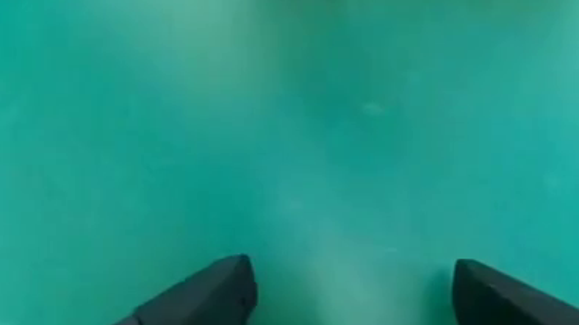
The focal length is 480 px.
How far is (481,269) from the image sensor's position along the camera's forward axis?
0.091 m

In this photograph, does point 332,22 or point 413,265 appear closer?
point 413,265

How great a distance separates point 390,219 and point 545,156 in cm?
4.4

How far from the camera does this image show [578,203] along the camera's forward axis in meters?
0.116

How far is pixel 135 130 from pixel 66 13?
4.1 cm

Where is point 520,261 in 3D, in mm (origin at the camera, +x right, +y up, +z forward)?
(56, -24, 111)

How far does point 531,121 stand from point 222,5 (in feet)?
0.295

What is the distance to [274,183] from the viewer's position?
119 mm

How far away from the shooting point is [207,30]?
13.5 cm

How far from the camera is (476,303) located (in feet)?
0.288

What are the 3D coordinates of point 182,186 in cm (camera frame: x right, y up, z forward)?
(-2.6, -0.6, 11.9)

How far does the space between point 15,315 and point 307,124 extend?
8.3 cm

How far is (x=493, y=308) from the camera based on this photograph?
81 millimetres

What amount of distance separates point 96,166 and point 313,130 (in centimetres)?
5.6

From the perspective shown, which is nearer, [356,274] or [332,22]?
[356,274]

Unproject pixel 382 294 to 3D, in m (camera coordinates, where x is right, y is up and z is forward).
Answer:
(0.022, -0.031, 0.109)

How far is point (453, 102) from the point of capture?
12.7 centimetres

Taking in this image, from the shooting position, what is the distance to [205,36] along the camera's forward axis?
134 mm

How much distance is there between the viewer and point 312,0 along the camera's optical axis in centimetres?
13.8

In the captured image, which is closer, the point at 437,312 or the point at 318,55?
the point at 437,312
